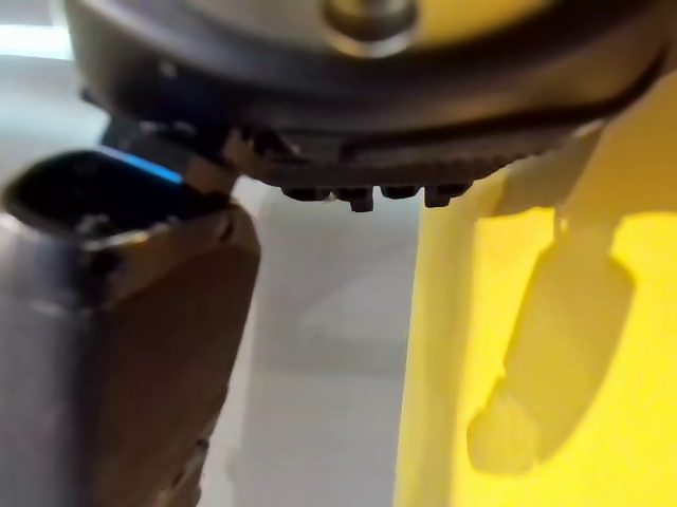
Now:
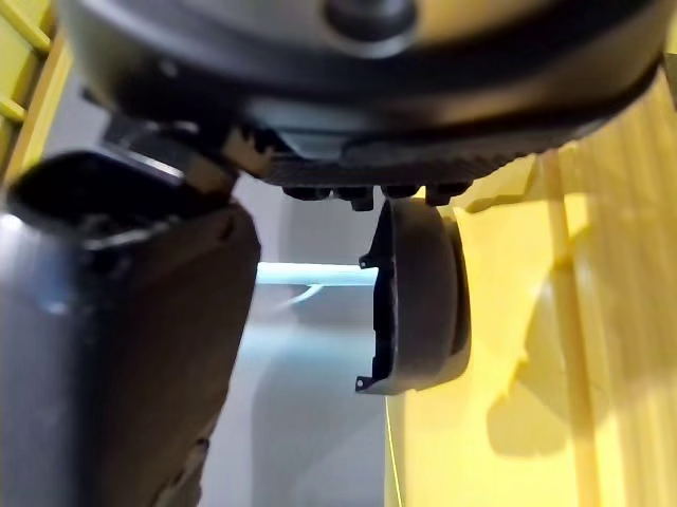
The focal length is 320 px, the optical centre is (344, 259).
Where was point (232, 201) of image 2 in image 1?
on the gripper
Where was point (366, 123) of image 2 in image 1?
on the gripper
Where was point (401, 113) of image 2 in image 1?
on the gripper
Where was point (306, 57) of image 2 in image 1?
on the gripper
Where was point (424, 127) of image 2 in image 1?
on the gripper
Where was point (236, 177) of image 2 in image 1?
on the gripper
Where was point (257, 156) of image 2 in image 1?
on the gripper
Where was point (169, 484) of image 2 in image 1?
on the gripper
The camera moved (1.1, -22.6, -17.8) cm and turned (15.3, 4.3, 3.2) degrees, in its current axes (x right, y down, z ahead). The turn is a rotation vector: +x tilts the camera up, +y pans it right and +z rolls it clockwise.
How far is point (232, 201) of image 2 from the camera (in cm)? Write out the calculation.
Same point in image 1: it moves with the camera, so can't triangulate
Depth by eye ≈ 6.3 cm
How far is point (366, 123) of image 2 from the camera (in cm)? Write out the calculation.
Same point in image 1: it moves with the camera, so can't triangulate
Depth by eye ≈ 5.2 cm
